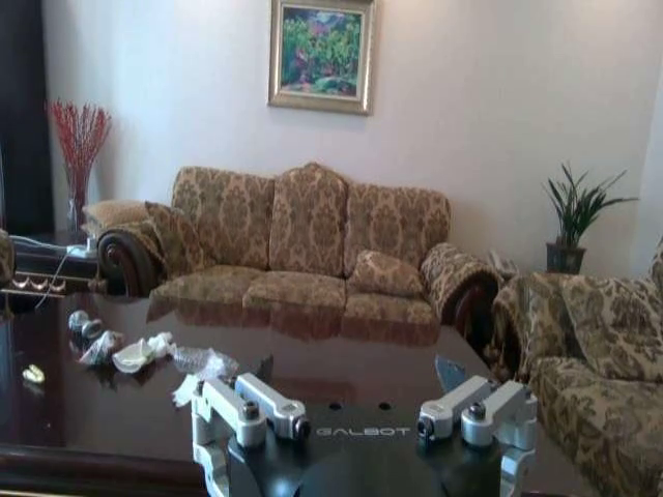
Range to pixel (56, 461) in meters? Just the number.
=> 0.69
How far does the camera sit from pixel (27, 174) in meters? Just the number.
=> 2.57
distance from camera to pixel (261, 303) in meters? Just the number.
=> 1.86
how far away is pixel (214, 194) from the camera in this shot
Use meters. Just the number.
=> 2.50
